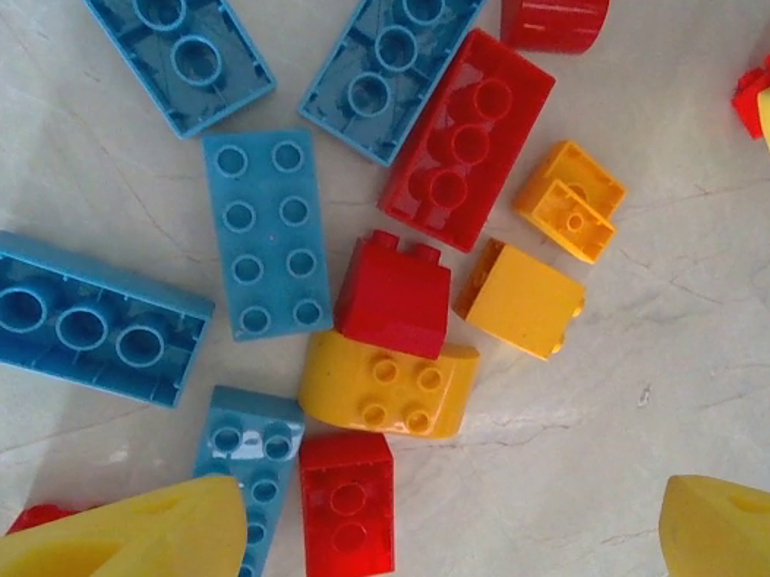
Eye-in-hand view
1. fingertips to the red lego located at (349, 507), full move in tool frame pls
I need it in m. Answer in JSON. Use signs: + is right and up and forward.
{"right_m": -0.035, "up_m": -0.085, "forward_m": 0.079}
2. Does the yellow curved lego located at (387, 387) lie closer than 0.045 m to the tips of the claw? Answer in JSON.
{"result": false}
